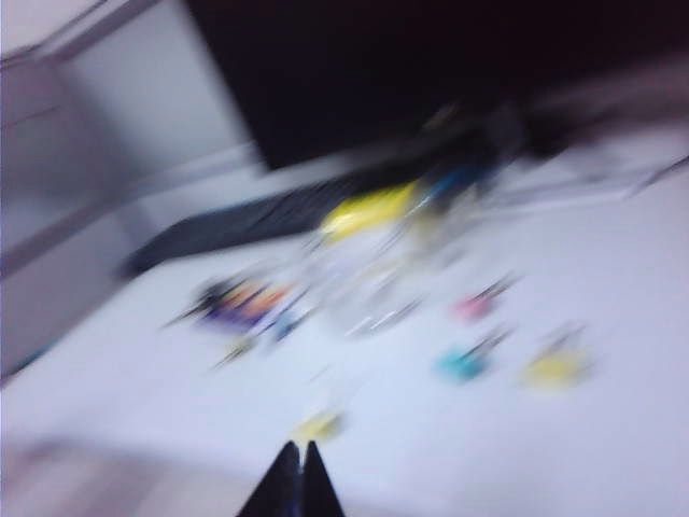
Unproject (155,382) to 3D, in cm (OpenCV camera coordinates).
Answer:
(-18.4, 11.9, 46.4)

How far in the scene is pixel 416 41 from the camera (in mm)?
471

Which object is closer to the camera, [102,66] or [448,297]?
[448,297]

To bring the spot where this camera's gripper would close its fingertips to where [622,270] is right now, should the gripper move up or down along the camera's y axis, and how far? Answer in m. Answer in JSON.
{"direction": "up", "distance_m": 0.028}

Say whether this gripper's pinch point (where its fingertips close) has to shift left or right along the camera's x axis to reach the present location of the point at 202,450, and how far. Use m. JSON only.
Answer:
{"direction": "left", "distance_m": 0.098}

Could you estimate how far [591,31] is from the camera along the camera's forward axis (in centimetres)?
40.4

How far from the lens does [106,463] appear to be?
0.453m

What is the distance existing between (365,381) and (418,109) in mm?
298

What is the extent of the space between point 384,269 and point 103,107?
69.4 centimetres

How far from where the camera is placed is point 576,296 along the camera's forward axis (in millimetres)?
333

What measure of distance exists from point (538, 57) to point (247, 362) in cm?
37.1

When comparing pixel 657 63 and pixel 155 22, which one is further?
pixel 155 22

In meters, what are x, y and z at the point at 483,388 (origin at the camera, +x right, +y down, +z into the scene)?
(0.081, 0.080, 0.298)

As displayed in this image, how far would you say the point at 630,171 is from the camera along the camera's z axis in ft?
1.428

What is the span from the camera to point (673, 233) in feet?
1.138

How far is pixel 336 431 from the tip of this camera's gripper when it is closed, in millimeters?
234

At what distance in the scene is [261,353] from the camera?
0.434 m

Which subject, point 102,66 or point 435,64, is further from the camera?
point 102,66

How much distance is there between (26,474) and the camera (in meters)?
0.489

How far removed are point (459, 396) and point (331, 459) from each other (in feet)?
0.285

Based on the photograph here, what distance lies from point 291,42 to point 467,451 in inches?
17.64

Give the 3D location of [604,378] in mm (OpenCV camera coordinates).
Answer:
(139, 67, 270)

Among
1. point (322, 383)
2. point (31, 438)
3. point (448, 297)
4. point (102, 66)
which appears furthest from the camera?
point (102, 66)

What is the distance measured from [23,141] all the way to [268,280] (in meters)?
0.593

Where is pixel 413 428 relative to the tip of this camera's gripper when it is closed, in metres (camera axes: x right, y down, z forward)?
(0.047, 0.065, 0.198)

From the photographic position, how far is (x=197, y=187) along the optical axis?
0.861 m

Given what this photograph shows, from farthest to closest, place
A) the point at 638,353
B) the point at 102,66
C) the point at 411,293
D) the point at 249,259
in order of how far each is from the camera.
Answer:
the point at 102,66 > the point at 249,259 > the point at 411,293 > the point at 638,353
